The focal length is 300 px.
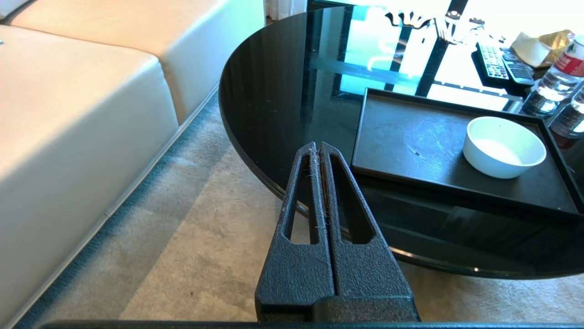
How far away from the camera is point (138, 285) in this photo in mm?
796

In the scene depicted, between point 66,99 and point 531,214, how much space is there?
907mm

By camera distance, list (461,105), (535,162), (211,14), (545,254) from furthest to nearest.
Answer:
(211,14), (461,105), (535,162), (545,254)

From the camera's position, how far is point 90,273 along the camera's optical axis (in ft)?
2.697

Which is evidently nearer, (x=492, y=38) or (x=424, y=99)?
(x=424, y=99)

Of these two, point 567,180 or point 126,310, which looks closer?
point 567,180

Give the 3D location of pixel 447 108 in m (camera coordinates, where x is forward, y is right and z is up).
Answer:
(0.622, 0.327, 0.127)

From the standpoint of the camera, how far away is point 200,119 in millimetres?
1284

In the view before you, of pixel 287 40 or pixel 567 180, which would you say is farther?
pixel 287 40

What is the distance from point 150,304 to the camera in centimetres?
76.4

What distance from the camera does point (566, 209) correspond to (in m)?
0.454

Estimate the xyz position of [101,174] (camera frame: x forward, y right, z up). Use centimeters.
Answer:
(71.3, -45.6, -1.1)

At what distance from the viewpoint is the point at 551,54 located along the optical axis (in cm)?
74.7

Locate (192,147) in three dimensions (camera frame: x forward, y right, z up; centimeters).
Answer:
(117.4, -38.8, 8.8)

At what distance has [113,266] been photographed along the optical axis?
0.834 m

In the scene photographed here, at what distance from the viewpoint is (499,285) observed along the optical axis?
32.89 inches

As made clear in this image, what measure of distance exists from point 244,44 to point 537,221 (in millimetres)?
723

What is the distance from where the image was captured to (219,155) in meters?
1.143

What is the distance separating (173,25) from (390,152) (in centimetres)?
80.5

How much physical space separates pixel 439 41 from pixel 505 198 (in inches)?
23.61

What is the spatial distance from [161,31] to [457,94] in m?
0.850

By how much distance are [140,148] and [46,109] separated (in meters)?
0.246

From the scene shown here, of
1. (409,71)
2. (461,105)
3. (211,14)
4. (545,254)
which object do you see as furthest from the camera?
(211,14)
